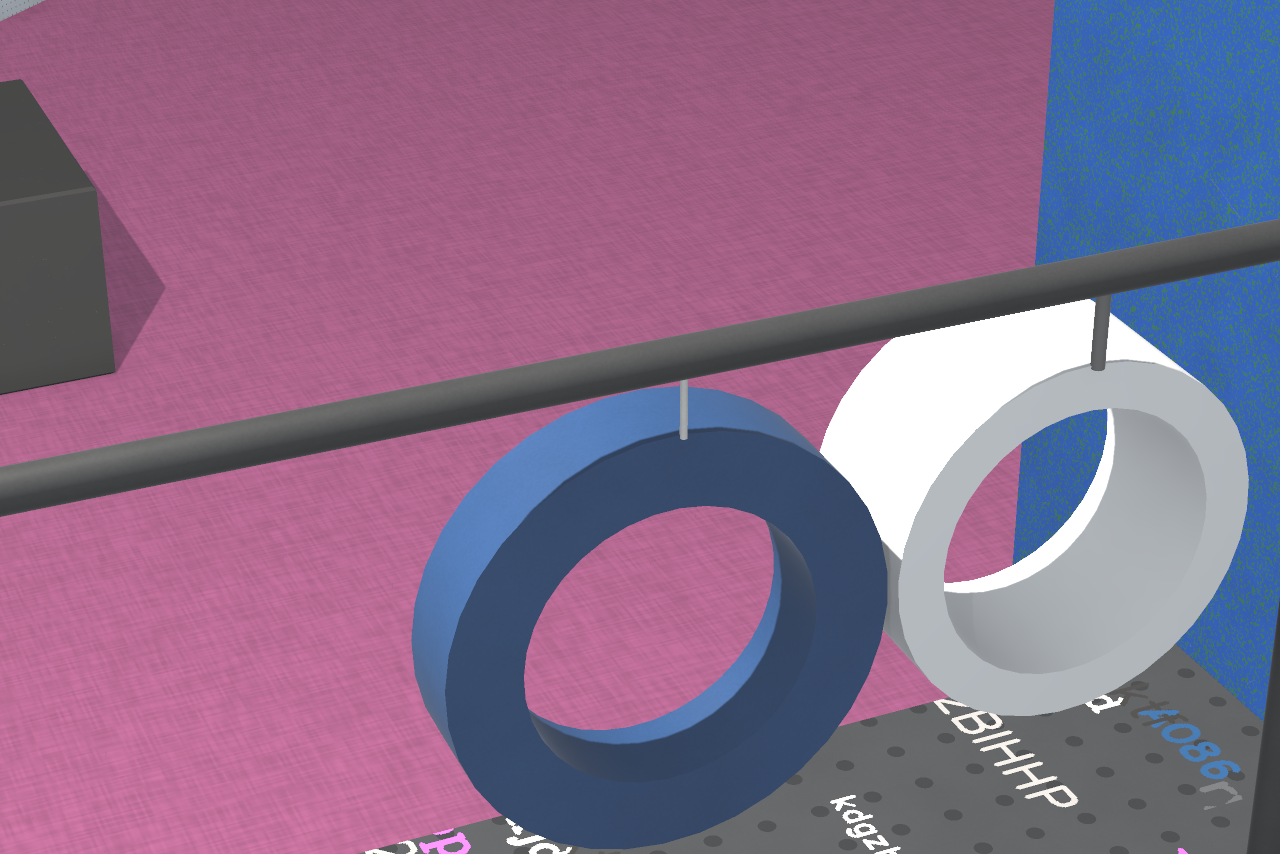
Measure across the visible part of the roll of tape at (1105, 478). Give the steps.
Physical span ≈ 9.8 cm
Edge pixels: (885, 557), (1238, 432)
Span in the image = sqrt((1238 - 885)^2 + (557 - 432)^2) = 374 px
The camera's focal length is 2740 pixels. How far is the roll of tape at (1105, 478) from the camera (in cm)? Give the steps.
Distance = focal length * physical span / span in the image = 2740 * 9.8 / 374 = 71.8 cm
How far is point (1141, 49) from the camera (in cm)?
243.7
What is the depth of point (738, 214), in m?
3.745
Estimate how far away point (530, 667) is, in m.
2.770
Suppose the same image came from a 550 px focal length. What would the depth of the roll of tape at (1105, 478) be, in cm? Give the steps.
Distance = focal length * physical span / span in the image = 550 * 9.8 / 374 = 14.4 cm
